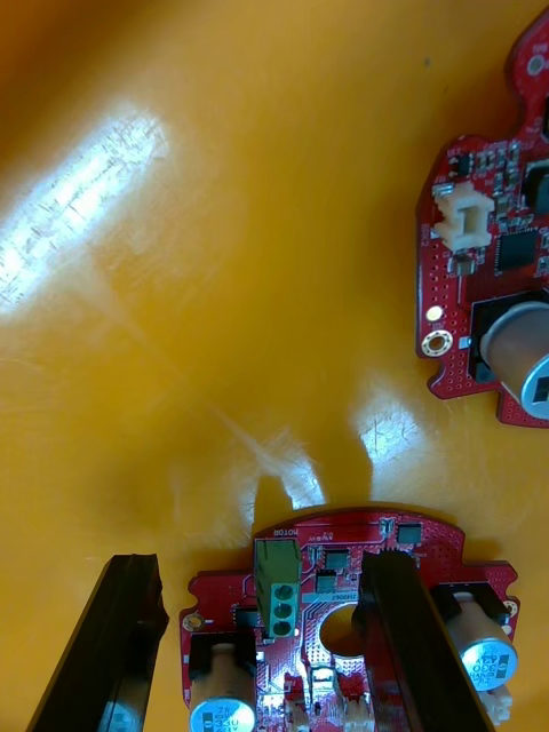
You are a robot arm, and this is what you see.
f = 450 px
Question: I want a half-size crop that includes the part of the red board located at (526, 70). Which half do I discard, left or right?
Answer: left

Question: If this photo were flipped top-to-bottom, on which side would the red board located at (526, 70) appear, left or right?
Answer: right

